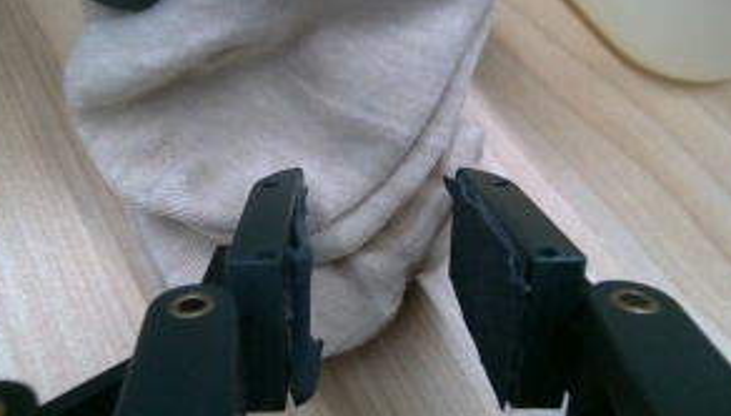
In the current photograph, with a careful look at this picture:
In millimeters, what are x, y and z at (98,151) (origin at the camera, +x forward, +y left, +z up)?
(88, 45, 9)

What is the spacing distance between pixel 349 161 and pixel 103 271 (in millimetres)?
61

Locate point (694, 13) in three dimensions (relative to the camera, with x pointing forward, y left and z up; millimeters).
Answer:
(128, -76, 45)

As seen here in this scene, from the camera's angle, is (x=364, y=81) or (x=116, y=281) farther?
(x=116, y=281)

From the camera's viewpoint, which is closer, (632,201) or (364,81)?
(364,81)

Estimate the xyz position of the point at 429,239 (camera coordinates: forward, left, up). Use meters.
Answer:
(0.100, -0.011, -0.006)

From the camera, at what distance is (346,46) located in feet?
0.292

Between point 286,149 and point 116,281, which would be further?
point 116,281

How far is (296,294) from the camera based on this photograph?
0.239 ft

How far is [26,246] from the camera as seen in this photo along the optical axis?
11.4 cm

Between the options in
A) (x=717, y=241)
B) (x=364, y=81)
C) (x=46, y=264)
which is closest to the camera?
(x=364, y=81)

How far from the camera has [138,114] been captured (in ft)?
0.287

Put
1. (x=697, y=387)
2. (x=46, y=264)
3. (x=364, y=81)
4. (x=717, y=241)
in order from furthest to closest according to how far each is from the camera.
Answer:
(x=717, y=241), (x=46, y=264), (x=364, y=81), (x=697, y=387)

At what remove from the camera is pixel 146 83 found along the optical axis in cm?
8.3

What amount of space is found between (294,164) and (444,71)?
3.0cm

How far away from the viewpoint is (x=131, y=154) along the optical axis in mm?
89

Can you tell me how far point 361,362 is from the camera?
0.114m

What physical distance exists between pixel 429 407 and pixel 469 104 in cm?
7.4

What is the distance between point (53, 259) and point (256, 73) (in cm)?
6.4

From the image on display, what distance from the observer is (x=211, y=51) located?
0.087 m

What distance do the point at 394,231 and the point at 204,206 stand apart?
3.3cm

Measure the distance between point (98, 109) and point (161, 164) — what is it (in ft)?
0.044

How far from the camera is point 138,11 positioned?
0.080 m
